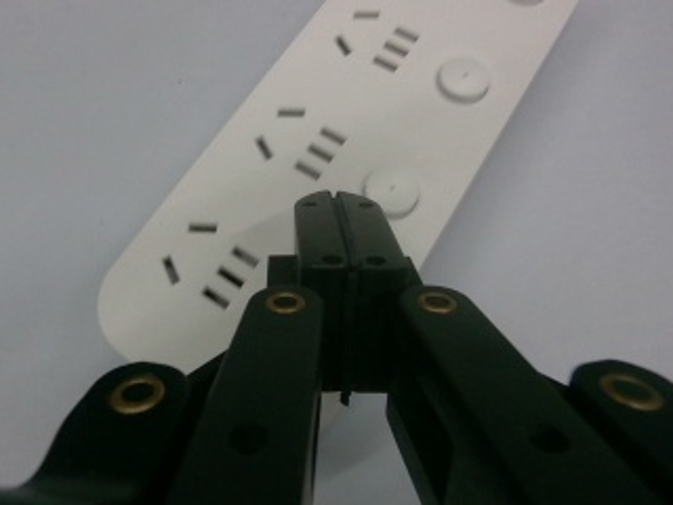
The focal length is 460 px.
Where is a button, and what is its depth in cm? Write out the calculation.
Pixel: (463, 76)
Opposite edges: (438, 79), (488, 79)
Size in the image = 488 − 438 = 50 px
Actual size ≈ 1.4 cm
Distance from the camera = focal length × actual size / size in the image = 460 × 1.4 / 50 = 12.9 cm
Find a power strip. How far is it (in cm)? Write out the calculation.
Pixel: (373, 116)
Opposite edges: (250, 97), (432, 244)
Size in the image = √((432 − 250)² + (244 − 97)²) = 234 px
Actual size ≈ 6.7 cm
Distance from the camera = focal length × actual size / size in the image = 460 × 6.7 / 234 = 13.2 cm
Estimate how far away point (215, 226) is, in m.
0.121
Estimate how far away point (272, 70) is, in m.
0.136
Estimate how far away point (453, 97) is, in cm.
13.0
